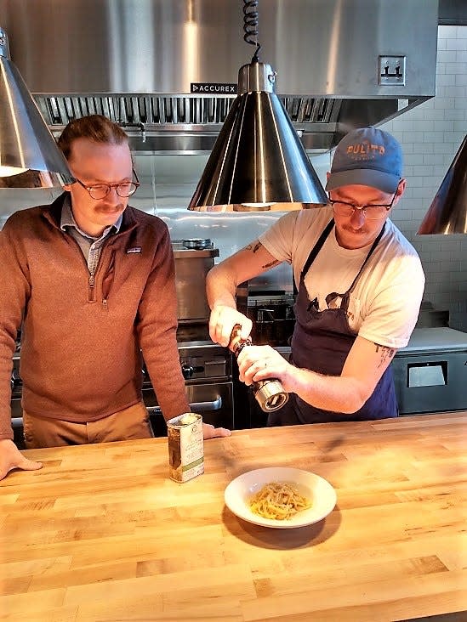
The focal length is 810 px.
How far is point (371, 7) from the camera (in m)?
2.903
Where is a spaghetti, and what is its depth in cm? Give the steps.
Position in the image: (278, 501)
Edges: (249, 502), (309, 500)
Apparent span = √((309 - 249)² + (502 - 500)²) = 60 px
Physical span ≈ 13.2 cm
Depth = focal length · physical span / apparent span = 810 · 13.2 / 60 = 178.2 cm
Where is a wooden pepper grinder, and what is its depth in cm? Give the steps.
Position in the image: (261, 387)
Edges: (232, 329), (278, 408)
Apparent span = √((278 - 232)² + (408 - 329)²) = 91 px
Physical span ≈ 20.4 cm
Depth = focal length · physical span / apparent span = 810 · 20.4 / 91 = 181.6 cm
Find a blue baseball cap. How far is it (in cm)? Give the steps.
Position in the image: (367, 161)
Edges: (331, 166), (401, 155)
Apparent span = √((401 - 331)² + (166 - 155)²) = 71 px
Physical span ≈ 19.3 cm
Depth = focal length · physical span / apparent span = 810 · 19.3 / 71 = 220.2 cm
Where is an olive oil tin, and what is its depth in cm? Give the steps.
Position in the image: (185, 447)
Edges: (185, 481), (186, 413)
Apparent span = √((186 - 185)² + (481 - 413)²) = 68 px
Physical span ≈ 16.2 cm
Depth = focal length · physical span / apparent span = 810 · 16.2 / 68 = 193.0 cm
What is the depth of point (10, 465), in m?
2.002
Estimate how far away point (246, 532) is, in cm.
174.1
